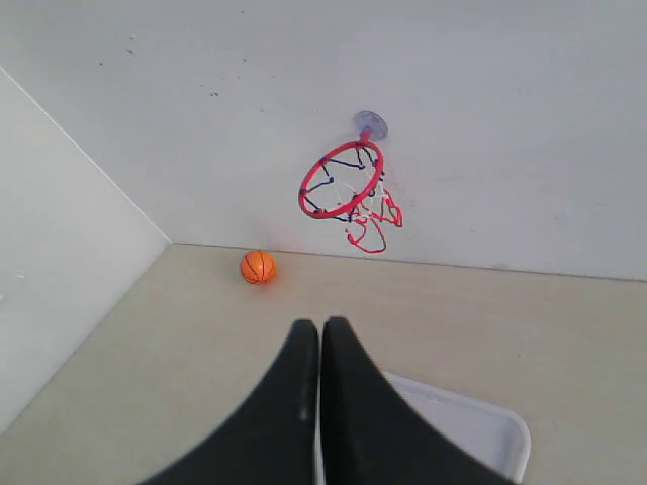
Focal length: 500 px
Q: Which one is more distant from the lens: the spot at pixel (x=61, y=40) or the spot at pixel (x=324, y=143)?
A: The spot at pixel (x=61, y=40)
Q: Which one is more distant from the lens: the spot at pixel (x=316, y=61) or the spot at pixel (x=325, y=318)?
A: The spot at pixel (x=325, y=318)
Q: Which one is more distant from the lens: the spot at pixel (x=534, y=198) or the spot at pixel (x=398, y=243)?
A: The spot at pixel (x=398, y=243)
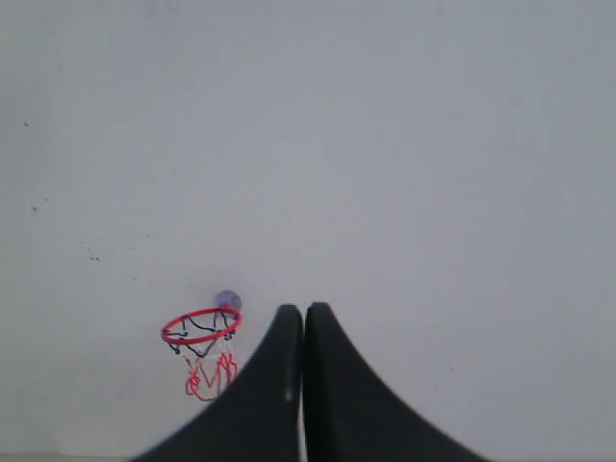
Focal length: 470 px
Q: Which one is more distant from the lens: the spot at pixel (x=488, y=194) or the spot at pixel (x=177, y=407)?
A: The spot at pixel (x=177, y=407)
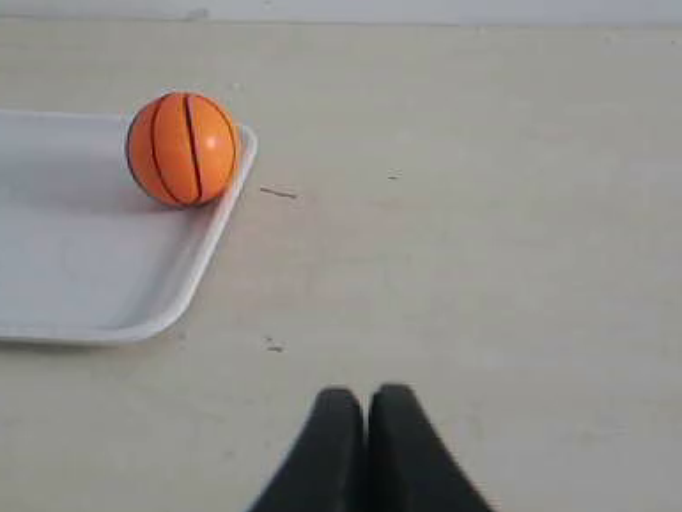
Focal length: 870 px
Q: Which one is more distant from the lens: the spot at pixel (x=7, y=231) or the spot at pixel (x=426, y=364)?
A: The spot at pixel (x=7, y=231)
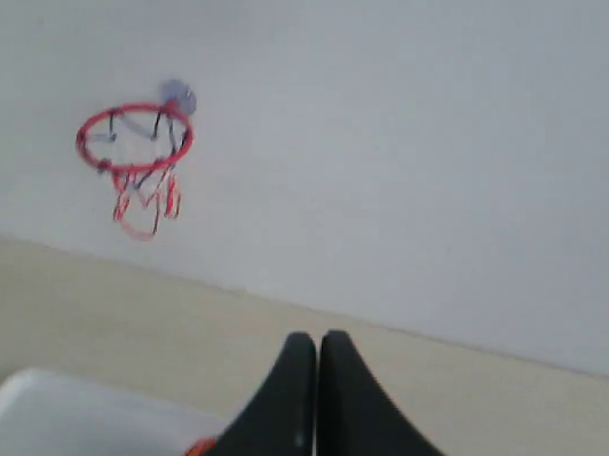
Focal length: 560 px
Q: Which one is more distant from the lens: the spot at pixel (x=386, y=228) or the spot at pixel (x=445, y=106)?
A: The spot at pixel (x=386, y=228)
